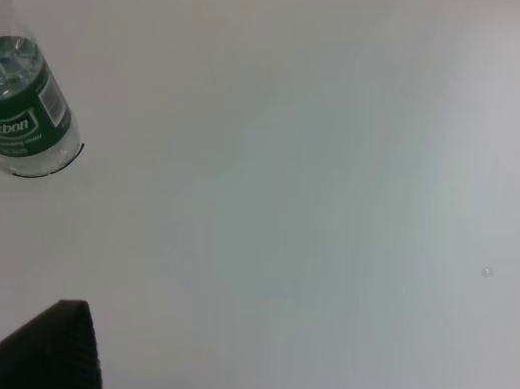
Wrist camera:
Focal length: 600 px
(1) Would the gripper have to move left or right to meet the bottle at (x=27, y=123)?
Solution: Left
